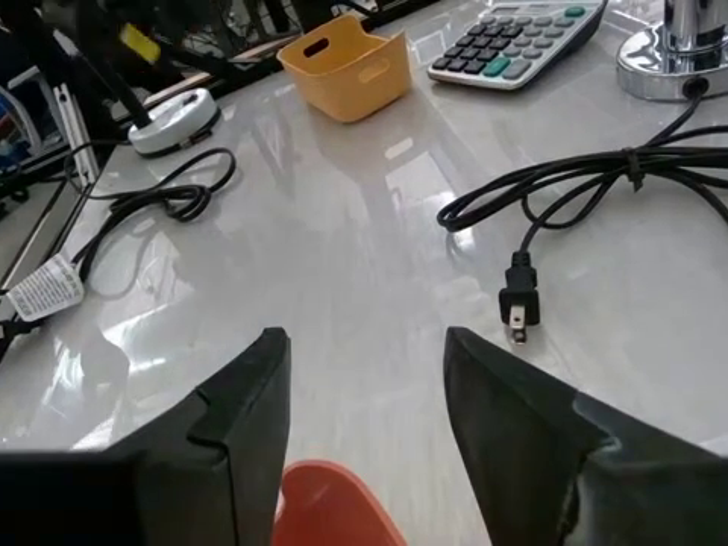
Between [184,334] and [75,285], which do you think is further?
[75,285]

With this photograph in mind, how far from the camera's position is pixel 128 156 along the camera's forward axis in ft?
2.205

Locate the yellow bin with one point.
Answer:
(338, 61)

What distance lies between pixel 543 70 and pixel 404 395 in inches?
13.15

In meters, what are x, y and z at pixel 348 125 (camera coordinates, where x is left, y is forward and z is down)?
(0.017, 0.506, -0.150)

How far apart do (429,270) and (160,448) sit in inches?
10.56

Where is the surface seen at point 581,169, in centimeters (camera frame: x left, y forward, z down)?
(-13.0, 30.8, -6.3)

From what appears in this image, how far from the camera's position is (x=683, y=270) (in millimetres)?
258

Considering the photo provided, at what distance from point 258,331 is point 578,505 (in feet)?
0.926

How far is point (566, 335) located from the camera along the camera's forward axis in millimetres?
253

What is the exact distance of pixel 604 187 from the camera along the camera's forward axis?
305 mm

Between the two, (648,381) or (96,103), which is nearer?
(648,381)

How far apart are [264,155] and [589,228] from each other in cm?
33.9

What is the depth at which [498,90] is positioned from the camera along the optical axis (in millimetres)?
449

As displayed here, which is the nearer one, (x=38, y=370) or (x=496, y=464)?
(x=496, y=464)

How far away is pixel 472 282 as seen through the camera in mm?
298

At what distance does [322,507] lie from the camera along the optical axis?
18.5 cm

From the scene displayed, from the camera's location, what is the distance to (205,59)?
2.233 ft
